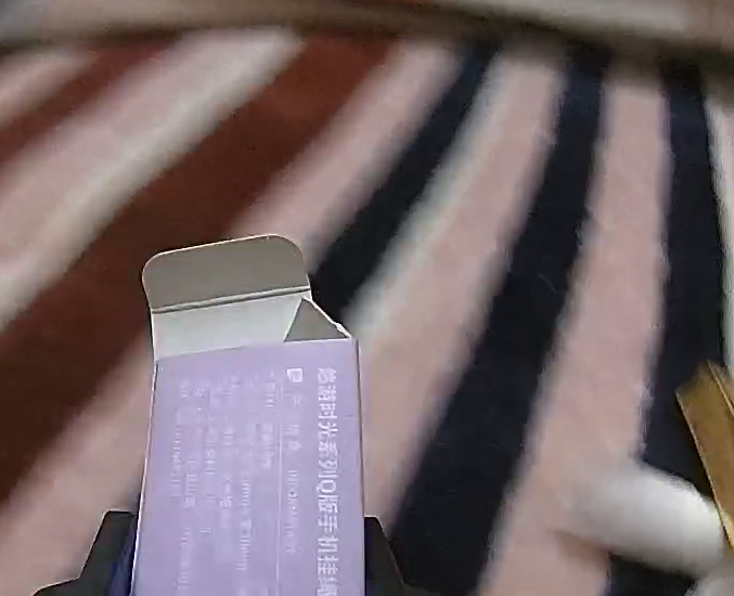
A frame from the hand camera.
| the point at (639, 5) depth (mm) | 353 |
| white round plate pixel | No white round plate in view. |
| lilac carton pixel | (248, 581) |
